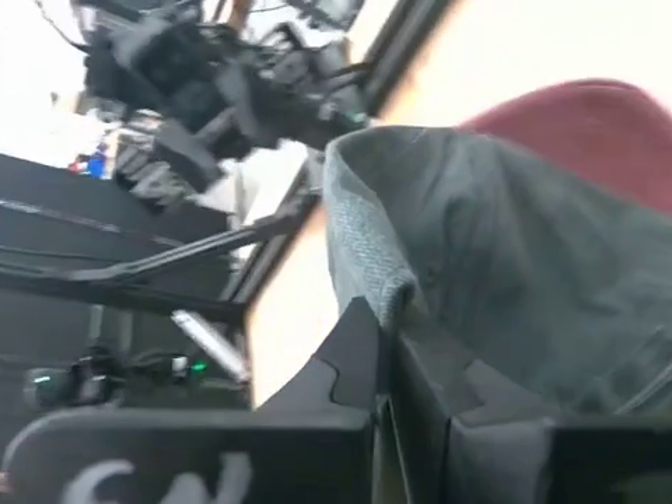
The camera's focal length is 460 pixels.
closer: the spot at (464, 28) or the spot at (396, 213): The spot at (396, 213).
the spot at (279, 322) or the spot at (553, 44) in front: The spot at (553, 44).
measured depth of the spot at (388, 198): 156 millimeters.
